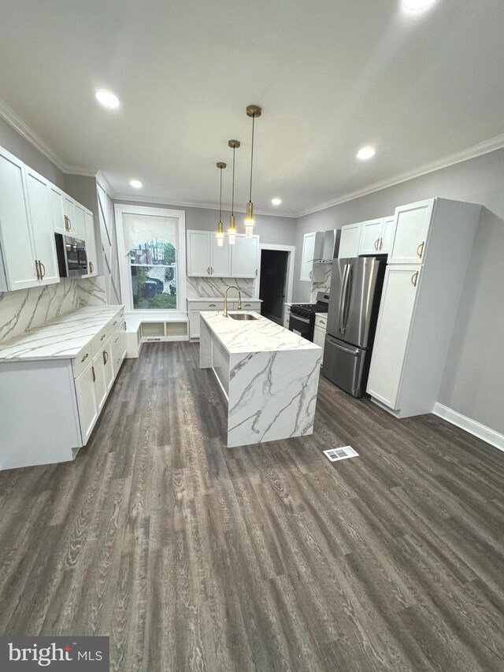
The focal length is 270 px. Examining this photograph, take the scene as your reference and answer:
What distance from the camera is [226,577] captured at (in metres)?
1.43

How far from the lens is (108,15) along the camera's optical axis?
1417mm

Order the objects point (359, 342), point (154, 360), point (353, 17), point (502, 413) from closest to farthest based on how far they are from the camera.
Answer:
1. point (353, 17)
2. point (502, 413)
3. point (359, 342)
4. point (154, 360)

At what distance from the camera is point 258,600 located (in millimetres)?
1336

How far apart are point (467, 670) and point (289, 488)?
1131 mm

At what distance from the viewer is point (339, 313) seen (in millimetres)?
3678

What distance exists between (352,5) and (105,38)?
4.47 ft

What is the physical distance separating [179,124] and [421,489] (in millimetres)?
3697

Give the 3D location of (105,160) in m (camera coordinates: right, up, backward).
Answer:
(-1.84, 2.21, -3.41)

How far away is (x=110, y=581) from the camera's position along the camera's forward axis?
138 cm

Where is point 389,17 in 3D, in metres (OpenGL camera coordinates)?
(0.68, 1.58, -1.34)

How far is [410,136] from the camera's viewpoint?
8.13 feet

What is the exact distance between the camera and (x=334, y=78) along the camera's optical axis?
1.79 metres

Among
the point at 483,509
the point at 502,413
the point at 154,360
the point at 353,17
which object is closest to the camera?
the point at 353,17

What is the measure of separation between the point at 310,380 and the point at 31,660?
2.24 m

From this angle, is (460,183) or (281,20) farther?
(460,183)

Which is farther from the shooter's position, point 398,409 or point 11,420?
point 398,409

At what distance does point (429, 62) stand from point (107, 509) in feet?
11.3

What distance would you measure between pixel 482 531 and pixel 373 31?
9.90ft

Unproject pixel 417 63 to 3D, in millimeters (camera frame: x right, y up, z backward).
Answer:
(995, 1636, -1629)

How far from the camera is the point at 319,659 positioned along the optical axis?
1139mm

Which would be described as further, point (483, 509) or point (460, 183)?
point (460, 183)

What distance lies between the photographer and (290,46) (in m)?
1.56
